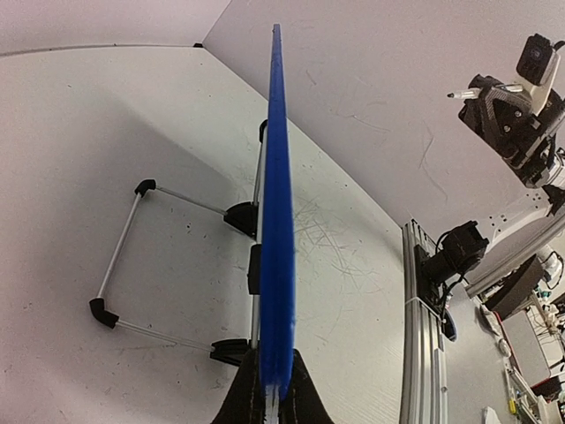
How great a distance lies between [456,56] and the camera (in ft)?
1.807

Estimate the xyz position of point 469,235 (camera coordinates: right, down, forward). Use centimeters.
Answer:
(38.4, 5.7, 50.9)

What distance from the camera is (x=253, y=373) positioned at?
0.237ft

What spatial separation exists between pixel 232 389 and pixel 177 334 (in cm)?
17.7

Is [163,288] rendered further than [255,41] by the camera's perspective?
No

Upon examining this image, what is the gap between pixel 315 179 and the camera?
0.584m

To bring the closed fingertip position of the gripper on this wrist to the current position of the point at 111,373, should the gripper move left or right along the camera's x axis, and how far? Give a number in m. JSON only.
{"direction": "left", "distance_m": 0.114}

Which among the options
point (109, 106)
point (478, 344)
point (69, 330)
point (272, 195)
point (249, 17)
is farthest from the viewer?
point (249, 17)

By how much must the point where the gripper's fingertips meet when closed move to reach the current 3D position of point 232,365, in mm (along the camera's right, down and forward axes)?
(-36, 82, 135)

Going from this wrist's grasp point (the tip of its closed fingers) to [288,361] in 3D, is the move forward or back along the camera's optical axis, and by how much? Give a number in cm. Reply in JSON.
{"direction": "back", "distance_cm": 3.4}

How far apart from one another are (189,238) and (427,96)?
0.621 m

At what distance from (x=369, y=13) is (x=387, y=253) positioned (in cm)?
54.9

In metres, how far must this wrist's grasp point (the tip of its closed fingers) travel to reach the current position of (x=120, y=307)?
0.165

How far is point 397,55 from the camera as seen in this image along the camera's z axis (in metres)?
0.603

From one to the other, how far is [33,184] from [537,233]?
1.032 metres

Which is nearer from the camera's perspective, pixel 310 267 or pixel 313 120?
pixel 310 267

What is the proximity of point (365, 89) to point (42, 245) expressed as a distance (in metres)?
0.691

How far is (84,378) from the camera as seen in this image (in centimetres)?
15.1

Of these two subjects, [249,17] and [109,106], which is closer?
[109,106]

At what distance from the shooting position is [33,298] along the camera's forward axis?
16.0 cm

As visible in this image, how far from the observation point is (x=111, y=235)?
0.782 feet

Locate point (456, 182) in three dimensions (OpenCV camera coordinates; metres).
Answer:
(0.458, -0.061, 0.662)

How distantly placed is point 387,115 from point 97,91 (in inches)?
23.98

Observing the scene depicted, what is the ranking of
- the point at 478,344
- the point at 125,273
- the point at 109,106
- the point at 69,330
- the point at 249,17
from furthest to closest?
1. the point at 249,17
2. the point at 478,344
3. the point at 109,106
4. the point at 125,273
5. the point at 69,330

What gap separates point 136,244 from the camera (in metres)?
0.251

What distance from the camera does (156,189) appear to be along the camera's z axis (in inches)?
12.04

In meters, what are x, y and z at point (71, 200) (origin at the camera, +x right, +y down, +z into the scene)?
(-0.184, -0.005, 0.229)
